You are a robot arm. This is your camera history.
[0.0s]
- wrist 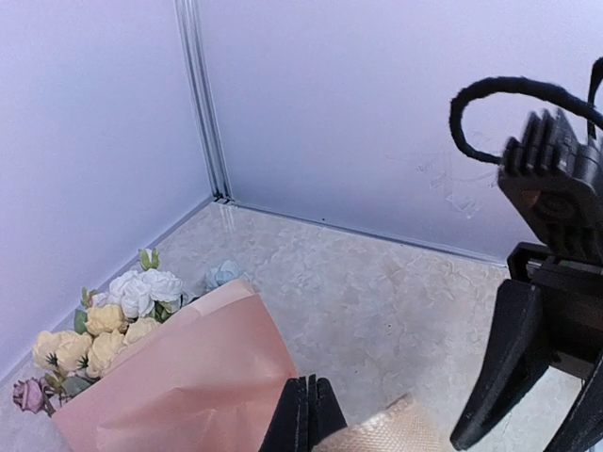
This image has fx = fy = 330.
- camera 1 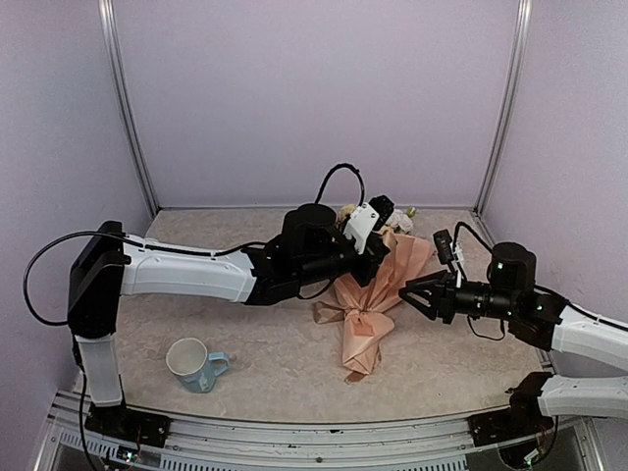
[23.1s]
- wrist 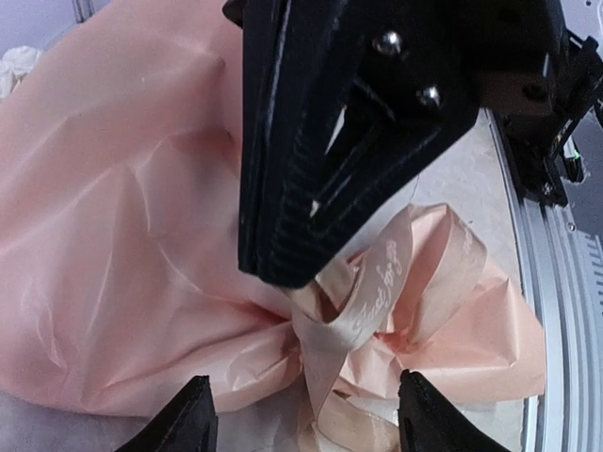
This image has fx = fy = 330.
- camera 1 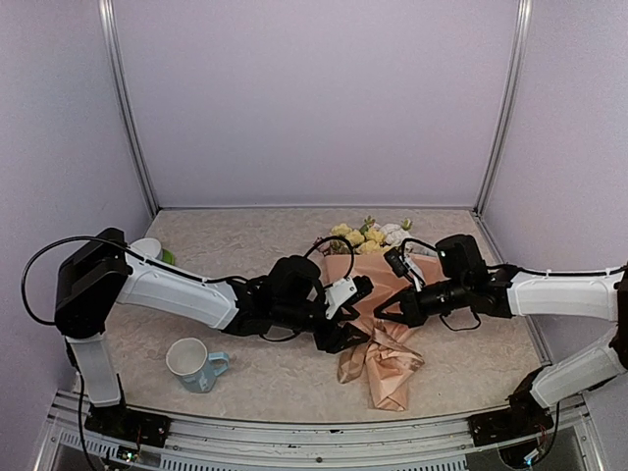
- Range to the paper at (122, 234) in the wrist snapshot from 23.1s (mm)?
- Roughly 155 mm.
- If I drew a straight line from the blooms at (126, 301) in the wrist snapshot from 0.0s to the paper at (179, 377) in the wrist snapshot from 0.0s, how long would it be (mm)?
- Roughly 127 mm.
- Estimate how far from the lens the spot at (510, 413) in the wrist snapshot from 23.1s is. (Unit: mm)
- Roughly 170 mm.
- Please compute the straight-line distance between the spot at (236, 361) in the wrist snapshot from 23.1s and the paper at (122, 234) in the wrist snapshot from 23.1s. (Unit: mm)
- Roughly 86 mm.
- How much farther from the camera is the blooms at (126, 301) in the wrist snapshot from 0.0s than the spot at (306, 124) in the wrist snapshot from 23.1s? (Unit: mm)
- 262 mm.
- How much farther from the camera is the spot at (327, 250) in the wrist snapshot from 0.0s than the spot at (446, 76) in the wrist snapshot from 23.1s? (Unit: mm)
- 459 mm.
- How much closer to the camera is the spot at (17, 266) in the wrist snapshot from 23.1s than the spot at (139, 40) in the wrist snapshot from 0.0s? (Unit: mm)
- 354 mm.
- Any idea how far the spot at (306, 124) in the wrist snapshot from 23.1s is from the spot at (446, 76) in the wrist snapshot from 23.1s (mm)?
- Roughly 42 mm.
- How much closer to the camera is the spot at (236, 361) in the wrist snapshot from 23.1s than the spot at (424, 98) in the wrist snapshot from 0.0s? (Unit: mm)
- 321 mm.
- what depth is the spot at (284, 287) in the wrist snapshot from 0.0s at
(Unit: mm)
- Roughly 472 mm.
